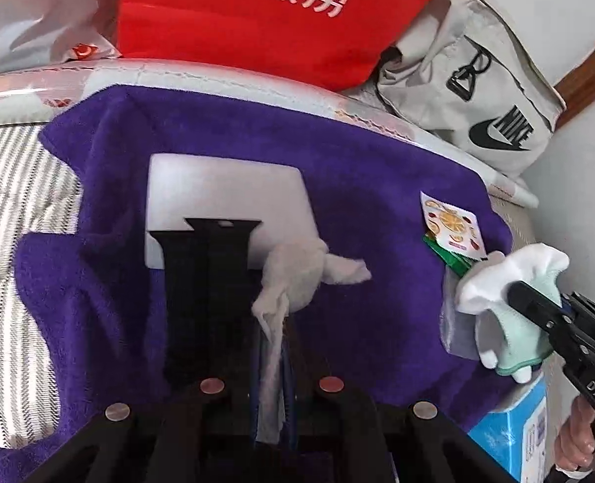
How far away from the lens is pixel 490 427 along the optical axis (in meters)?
0.152

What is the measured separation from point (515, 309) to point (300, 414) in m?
0.167

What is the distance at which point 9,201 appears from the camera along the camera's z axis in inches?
4.40

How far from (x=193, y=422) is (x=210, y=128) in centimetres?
14.6

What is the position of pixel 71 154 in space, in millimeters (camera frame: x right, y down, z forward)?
(-117, -47, 122)

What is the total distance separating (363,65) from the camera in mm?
241

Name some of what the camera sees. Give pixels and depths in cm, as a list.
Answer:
- crumpled white tissue (293,276): 12.6 cm
- white foam block (224,192): 13.4 cm
- purple towel (125,301): 10.7 cm

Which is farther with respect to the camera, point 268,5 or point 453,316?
point 453,316

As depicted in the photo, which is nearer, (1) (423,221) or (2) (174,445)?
(2) (174,445)

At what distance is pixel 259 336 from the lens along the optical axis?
0.104 meters

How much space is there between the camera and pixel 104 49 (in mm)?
167

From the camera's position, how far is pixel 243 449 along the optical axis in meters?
0.063

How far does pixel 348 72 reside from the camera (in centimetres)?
24.4

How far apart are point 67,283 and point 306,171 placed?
157 mm

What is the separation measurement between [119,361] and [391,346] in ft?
0.513

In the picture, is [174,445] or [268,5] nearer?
[174,445]

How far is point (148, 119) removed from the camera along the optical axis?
13.4 cm

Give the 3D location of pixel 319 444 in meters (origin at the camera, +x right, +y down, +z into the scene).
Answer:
(0.007, 0.051, 0.065)
